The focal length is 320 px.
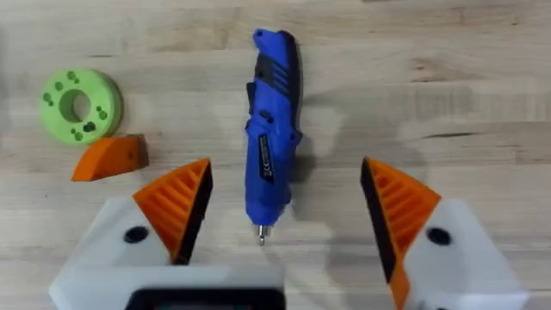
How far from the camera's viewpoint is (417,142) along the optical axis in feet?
1.136

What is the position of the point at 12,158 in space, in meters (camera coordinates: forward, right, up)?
(0.386, -0.328, -0.010)

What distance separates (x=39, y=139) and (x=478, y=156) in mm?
510

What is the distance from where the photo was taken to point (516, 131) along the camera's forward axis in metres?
0.337

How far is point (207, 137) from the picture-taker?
365 millimetres

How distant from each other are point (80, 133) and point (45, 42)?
0.122 meters

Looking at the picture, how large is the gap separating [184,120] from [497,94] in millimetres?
345

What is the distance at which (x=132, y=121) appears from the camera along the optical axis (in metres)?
0.371

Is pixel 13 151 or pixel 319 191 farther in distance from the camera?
pixel 13 151

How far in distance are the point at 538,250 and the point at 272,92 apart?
0.334 m

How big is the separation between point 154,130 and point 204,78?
0.278 feet

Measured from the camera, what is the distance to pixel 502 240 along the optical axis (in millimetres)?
345

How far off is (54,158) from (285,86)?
0.295 metres

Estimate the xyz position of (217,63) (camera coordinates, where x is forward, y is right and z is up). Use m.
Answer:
(0.359, -0.071, 0.099)

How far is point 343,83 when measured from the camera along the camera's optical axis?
34.9 cm

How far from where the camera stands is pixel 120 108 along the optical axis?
36.5 cm

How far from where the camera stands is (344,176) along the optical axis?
1.165 ft

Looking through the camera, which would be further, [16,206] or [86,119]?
[16,206]

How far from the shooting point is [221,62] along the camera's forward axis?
358 mm

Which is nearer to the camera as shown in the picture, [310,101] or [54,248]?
[310,101]

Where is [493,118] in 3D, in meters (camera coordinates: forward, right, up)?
(0.338, 0.230, 0.034)
